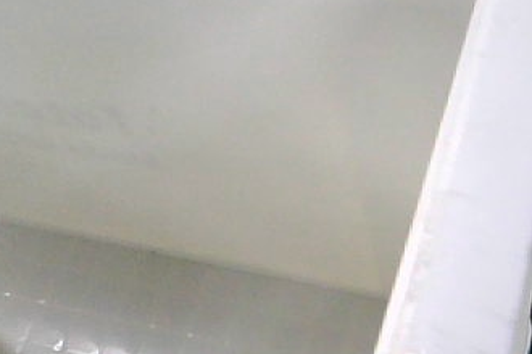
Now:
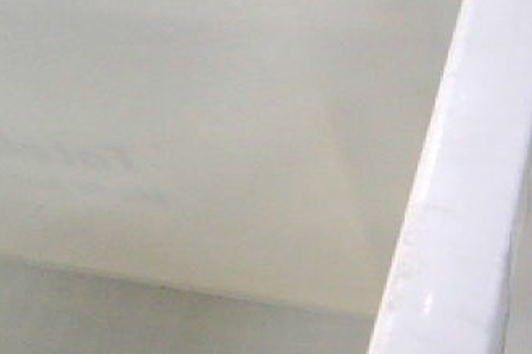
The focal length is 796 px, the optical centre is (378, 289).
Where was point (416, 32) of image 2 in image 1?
[421, 4]
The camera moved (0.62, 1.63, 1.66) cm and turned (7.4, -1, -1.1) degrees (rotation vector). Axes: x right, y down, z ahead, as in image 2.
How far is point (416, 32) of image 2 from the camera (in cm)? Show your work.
Match in image 1: (421, 4)
Lens distortion: small
With the camera's turn undone = (421, 4) rotated by (-7.4, 1, 1.1) degrees = (437, 116)
Parallax in y = 116 − 32 = 84 px
Pixels from centre = 116 − 289 = -173 px
Depth = (focal length × move down − pixels from centre × move ahead) ÷ parallax = (796 × 1.63 − (-173) × 1.66) ÷ 84 = (1297.48 − (-287.18)) ÷ 84 = 1584.66 ÷ 84 = 18.9 cm
